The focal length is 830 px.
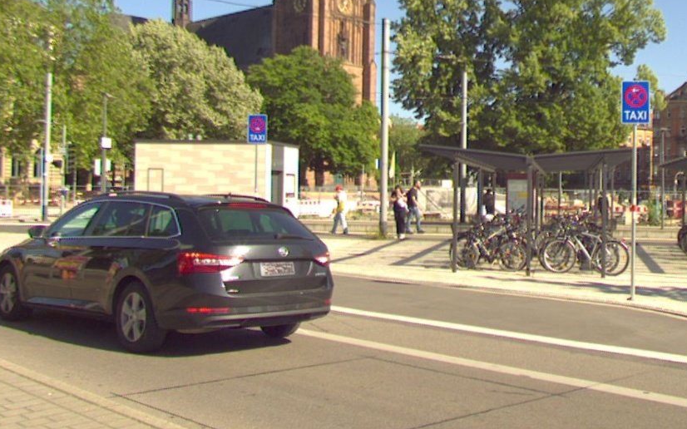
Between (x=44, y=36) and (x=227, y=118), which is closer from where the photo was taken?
(x=44, y=36)

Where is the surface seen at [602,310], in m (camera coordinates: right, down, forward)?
(3.50, 1.28, 10.91)

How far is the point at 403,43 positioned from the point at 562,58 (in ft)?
45.9

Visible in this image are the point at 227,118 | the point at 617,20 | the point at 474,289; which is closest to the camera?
the point at 474,289

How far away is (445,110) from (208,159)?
4133 centimetres

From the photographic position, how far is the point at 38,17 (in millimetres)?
65212

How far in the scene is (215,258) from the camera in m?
7.44

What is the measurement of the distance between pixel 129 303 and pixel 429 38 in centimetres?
5564

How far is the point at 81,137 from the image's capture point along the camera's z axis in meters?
65.3

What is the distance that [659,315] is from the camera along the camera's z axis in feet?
34.5

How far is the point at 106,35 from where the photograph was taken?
219ft

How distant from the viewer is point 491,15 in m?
64.3

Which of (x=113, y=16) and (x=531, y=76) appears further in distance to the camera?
(x=113, y=16)

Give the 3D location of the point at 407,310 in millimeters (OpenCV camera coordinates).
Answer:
(915, 1288, 11539)

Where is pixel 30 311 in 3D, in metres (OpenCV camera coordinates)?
(-3.34, 1.01, 9.77)

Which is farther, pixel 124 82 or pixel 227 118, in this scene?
pixel 227 118

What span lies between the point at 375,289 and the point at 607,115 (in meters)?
46.6

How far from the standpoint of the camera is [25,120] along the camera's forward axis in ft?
211

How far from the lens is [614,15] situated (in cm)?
5981

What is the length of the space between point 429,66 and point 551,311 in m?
50.3

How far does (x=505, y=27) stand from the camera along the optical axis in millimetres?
58374

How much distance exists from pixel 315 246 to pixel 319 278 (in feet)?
0.98

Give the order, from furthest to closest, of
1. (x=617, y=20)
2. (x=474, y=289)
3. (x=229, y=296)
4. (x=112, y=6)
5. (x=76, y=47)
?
(x=112, y=6) → (x=76, y=47) → (x=617, y=20) → (x=474, y=289) → (x=229, y=296)
